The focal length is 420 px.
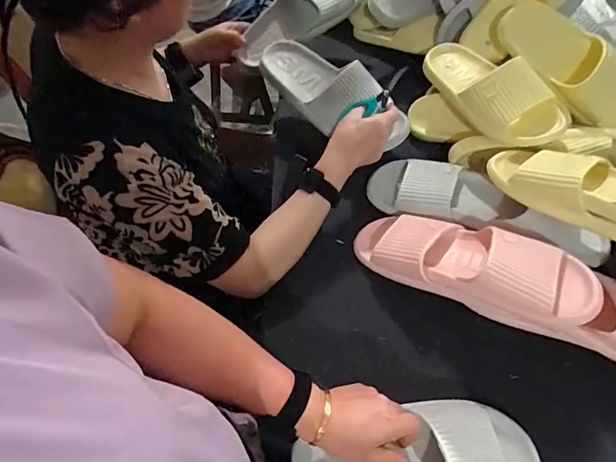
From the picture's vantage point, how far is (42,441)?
0.186 m

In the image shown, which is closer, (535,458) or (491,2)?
(535,458)

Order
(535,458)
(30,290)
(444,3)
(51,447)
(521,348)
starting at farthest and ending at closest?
(444,3) → (521,348) → (535,458) → (30,290) → (51,447)

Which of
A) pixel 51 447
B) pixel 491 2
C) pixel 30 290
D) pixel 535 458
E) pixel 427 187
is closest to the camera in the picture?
pixel 51 447

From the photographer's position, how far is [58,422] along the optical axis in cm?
19.6

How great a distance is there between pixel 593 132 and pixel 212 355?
0.614 metres

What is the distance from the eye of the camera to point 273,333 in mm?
582

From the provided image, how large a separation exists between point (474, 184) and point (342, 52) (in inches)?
17.66

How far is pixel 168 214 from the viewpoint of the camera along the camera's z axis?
0.517 metres

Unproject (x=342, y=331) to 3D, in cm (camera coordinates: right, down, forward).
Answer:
(4.7, 13.7, 58.4)

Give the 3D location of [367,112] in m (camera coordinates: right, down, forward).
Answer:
(0.093, -0.185, 0.651)

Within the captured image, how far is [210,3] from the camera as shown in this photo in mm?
1309

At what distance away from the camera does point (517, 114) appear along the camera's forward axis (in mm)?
593

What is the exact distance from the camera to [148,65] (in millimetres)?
545

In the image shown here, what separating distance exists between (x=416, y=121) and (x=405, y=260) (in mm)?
296

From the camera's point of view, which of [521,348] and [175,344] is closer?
[175,344]

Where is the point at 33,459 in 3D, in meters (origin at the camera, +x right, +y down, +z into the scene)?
(-0.113, 0.094, 0.180)

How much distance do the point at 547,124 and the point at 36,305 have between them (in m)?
0.631

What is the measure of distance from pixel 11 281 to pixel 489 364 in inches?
21.04

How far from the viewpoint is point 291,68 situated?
74.8 centimetres

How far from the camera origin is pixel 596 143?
60.8 centimetres

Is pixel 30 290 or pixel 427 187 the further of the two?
pixel 427 187

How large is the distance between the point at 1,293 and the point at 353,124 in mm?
490
